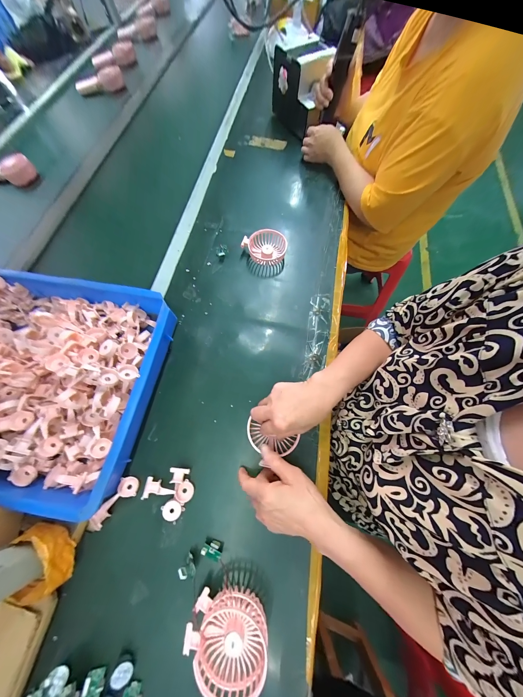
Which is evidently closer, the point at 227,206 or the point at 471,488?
the point at 471,488

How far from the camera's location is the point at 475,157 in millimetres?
451

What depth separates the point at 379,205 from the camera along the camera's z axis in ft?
1.67

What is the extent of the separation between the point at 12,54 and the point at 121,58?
1.414 ft

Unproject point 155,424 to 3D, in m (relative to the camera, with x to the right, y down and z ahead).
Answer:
(-0.199, 0.143, 0.414)

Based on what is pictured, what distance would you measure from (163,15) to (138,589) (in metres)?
2.26

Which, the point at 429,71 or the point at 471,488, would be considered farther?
the point at 429,71

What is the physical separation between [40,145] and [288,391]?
1.34 m

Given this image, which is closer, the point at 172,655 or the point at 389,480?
the point at 389,480

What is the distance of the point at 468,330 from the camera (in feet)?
0.75

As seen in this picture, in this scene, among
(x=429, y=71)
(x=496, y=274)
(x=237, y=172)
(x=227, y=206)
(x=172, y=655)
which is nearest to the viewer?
(x=496, y=274)

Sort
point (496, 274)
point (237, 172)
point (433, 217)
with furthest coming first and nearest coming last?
point (237, 172) > point (433, 217) > point (496, 274)

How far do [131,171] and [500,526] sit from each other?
6.488 ft

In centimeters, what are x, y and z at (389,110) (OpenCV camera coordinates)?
(28.3, -52.7, 49.0)

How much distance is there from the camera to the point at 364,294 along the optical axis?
136.4cm

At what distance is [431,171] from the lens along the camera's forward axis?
45.2 centimetres

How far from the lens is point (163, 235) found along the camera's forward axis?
1.82 m

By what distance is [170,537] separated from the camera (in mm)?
350

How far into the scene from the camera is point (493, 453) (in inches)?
7.13

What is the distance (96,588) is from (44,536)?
0.11m

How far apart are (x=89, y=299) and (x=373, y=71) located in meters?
1.68

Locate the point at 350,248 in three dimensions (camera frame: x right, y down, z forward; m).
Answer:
(0.281, -0.315, 0.696)

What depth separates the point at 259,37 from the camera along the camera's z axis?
809mm
